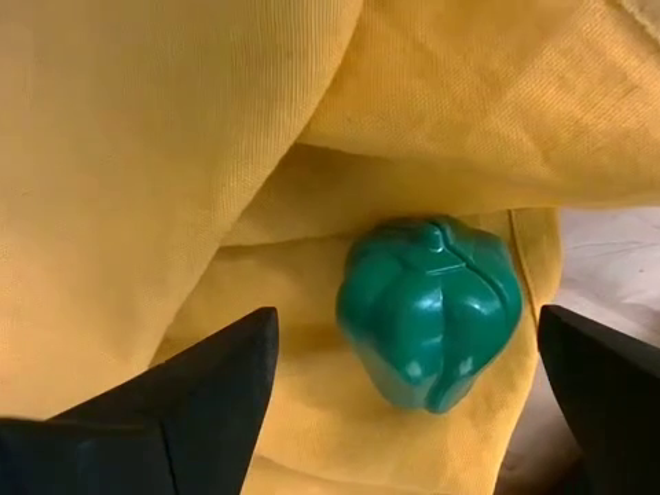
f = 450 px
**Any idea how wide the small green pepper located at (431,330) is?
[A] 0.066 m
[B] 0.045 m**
[B]

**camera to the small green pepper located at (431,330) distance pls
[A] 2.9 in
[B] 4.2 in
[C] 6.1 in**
[B]

